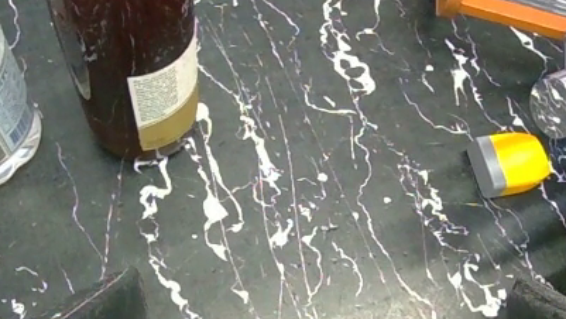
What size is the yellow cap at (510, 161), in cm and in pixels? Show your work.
Real size ~ 5.5 cm
Edges: (474, 171), (545, 153)
Size in pixels = sqrt((545 - 474)**2 + (171 - 153)**2) = 73 px
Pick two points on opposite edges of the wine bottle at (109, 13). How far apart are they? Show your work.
Real size ~ 6.9 cm
Edges: (52, 19), (193, 5)
Size in pixels = sqrt((193 - 52)**2 + (19 - 5)**2) = 142 px
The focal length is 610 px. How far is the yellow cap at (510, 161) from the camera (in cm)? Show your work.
Distance from the camera = focal length * real size / size in pixels = 610 * 5.5 / 73 = 46.0 cm
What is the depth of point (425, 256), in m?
0.426
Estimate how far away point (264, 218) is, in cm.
41.7
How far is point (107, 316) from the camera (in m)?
0.127
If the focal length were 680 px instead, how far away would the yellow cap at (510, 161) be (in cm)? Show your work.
Distance from the camera = focal length * real size / size in pixels = 680 * 5.5 / 73 = 51.2 cm
